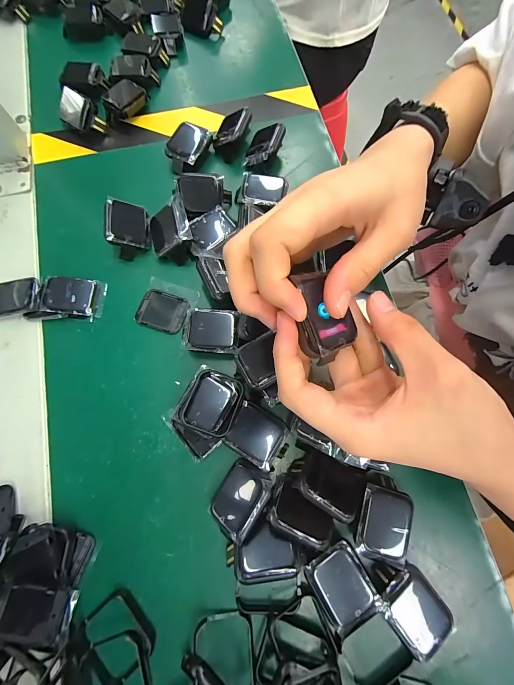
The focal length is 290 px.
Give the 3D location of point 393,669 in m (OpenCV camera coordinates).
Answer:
(0.090, 0.212, 0.192)

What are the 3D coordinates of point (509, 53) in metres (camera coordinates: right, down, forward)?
(0.177, -0.202, 0.193)

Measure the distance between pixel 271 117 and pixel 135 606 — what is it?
1.441 feet

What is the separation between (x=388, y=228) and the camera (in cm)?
14.2

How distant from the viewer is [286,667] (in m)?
0.177

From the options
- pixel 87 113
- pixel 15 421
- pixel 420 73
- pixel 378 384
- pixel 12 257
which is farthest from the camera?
pixel 420 73

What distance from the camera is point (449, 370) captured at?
0.131 meters

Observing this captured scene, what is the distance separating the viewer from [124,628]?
0.636 feet

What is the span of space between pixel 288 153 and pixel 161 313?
0.234m

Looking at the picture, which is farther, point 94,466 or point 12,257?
point 12,257

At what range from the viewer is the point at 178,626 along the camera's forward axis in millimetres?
201

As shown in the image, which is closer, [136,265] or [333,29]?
[136,265]

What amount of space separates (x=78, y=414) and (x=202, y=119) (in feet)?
1.046

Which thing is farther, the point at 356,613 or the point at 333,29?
the point at 333,29

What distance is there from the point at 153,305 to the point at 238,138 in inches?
7.13

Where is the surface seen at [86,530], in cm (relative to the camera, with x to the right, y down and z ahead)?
(-11.9, 13.0, 21.2)

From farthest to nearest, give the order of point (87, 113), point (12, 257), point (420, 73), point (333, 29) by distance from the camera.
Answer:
point (420, 73) → point (333, 29) → point (87, 113) → point (12, 257)

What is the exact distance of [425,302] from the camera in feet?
1.160

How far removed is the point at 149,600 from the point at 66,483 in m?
0.098

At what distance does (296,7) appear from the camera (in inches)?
21.01

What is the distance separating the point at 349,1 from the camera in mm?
522

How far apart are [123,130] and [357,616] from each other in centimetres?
46.0

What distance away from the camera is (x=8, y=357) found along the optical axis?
24.5cm
